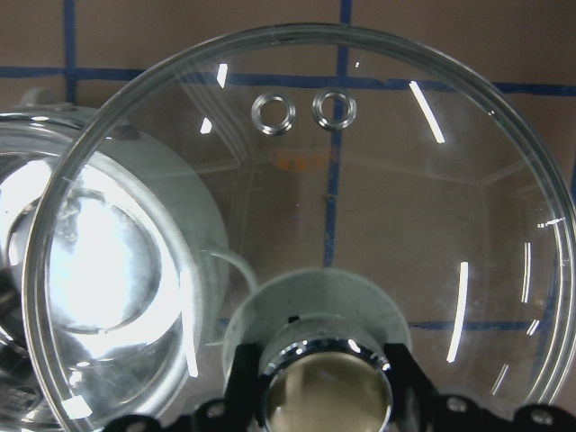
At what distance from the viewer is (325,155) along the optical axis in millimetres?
387

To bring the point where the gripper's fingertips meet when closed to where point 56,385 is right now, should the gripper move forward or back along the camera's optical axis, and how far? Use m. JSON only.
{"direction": "forward", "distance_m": 0.024}

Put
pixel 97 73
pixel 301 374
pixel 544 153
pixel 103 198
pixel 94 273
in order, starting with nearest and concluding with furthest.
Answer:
1. pixel 301 374
2. pixel 544 153
3. pixel 103 198
4. pixel 94 273
5. pixel 97 73

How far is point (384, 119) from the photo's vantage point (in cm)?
37.6

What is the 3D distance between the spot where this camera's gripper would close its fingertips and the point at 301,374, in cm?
3.3

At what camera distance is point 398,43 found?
172 mm

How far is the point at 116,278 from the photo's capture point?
0.332m

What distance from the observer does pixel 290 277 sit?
0.507 ft

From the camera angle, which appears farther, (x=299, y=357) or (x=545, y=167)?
(x=545, y=167)

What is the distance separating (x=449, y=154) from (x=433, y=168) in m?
0.020

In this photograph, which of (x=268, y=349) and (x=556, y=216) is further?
(x=556, y=216)

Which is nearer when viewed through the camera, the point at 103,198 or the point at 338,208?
the point at 103,198

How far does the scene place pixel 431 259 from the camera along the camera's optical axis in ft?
1.307

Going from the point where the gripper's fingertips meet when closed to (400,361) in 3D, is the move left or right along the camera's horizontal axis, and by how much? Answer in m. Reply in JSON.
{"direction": "right", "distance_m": 0.025}

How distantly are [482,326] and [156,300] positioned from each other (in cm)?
29.8

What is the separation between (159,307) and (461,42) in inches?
13.73

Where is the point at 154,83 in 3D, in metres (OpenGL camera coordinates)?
(-0.056, 0.054, -0.172)

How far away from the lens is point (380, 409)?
5.12 inches

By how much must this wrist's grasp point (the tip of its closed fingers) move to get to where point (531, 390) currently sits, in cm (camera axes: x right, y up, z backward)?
(10.6, -2.7, -4.2)

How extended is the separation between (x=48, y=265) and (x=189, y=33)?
263 millimetres

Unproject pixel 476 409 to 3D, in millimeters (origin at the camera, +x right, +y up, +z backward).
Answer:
(49, -50, -108)

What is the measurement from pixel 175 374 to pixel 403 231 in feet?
0.779

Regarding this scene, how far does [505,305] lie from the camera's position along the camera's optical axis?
0.390 meters

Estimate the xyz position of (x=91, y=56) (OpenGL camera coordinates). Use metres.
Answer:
(-0.176, 0.142, -0.370)

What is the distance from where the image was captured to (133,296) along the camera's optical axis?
0.335m

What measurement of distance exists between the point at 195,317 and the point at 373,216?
0.616 ft

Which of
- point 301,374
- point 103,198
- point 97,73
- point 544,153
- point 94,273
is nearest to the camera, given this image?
point 301,374
